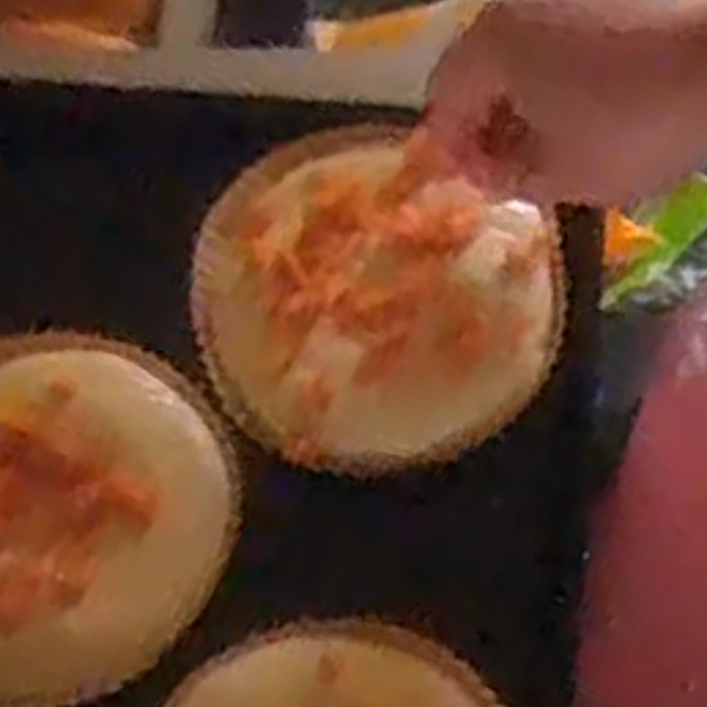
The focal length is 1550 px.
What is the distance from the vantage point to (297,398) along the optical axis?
620 millimetres

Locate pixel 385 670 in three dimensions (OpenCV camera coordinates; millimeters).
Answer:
(12, 119, 576)

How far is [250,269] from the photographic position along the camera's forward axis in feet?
2.131

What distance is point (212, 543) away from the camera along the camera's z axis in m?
0.601

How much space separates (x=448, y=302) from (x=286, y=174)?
9.5cm

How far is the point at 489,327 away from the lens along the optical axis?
2.053ft

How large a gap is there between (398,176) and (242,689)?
8.67 inches

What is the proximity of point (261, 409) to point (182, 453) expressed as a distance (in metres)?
0.036

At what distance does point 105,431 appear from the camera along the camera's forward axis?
624 mm

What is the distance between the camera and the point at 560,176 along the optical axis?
0.563m

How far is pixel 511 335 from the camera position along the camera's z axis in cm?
62.4

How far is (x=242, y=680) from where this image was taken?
0.581 metres

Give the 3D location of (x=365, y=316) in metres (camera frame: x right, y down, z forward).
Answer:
(0.005, -0.014, 0.633)

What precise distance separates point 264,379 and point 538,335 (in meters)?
0.111

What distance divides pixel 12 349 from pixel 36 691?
14.5cm

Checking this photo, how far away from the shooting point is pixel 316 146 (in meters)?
0.672

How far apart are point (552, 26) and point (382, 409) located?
6.46 inches

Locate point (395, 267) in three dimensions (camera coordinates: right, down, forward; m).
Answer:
(0.018, -0.035, 0.638)
